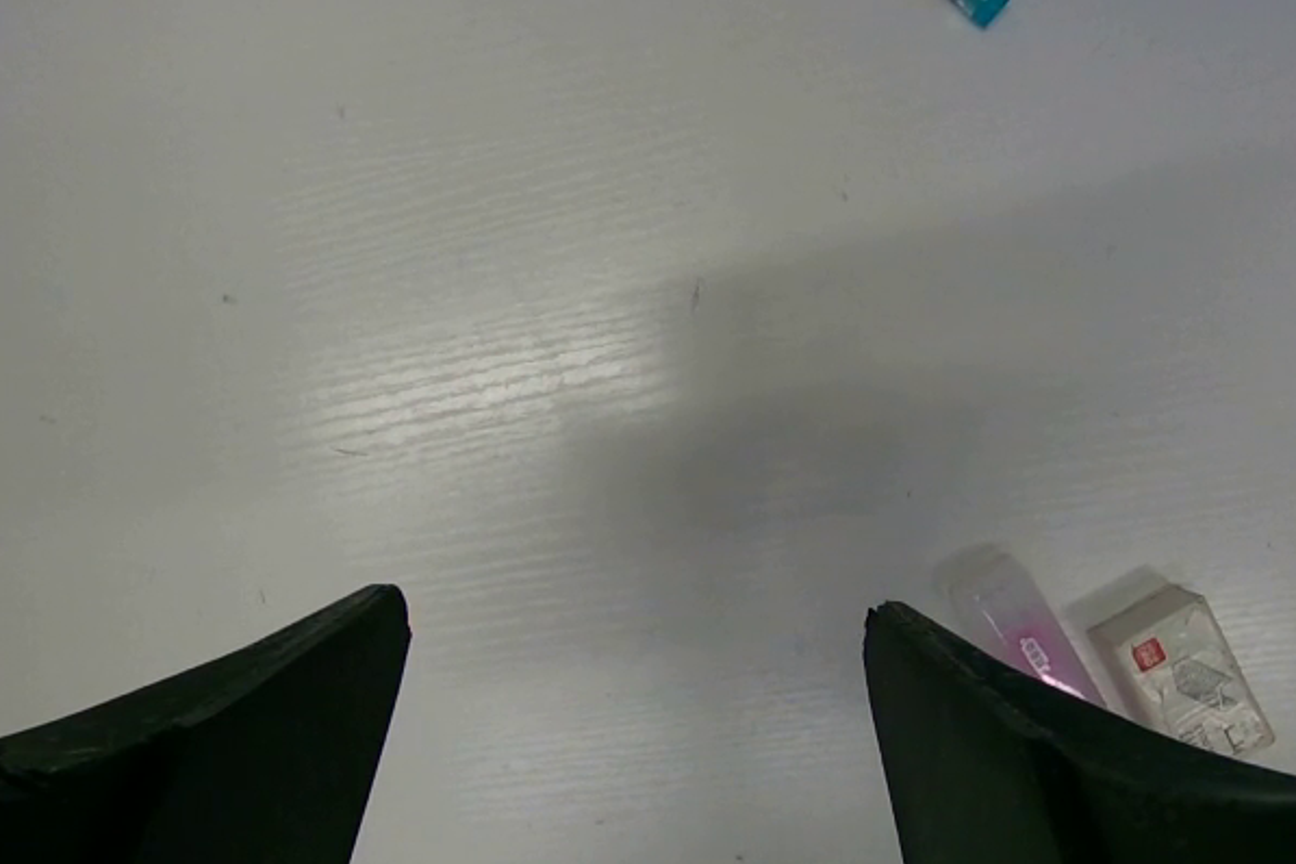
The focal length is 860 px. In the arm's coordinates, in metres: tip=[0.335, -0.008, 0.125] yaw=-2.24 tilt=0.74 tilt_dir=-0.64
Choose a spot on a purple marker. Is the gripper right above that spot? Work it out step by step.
Purple marker: at (1004, 611)
Spot straight below the gripper: (656, 520)
Error right in the picture ≈ 0.107 m
Error up in the picture ≈ -0.027 m
Picture right, in the arm's axes = (cos(yaw), sin(yaw)) = (cos(-2.24), sin(-2.24)) = (-0.620, -0.784)
Picture up, in the arm's axes = (-sin(yaw), cos(yaw)) = (0.784, -0.620)
Move = error right × picture right + error up × picture up = 0.107 × (-0.620, -0.784) + (-0.027) × (0.784, -0.620) = (-0.088, -0.067) m
Goal = tip + move = (0.335, -0.008) + (-0.088, -0.067) = (0.247, -0.075) m
Length of the move = √((-0.088)² + (-0.067)²) = 0.111 m
Lined up (within 0.02 m)? 0.111 ≥ 0.02, so no
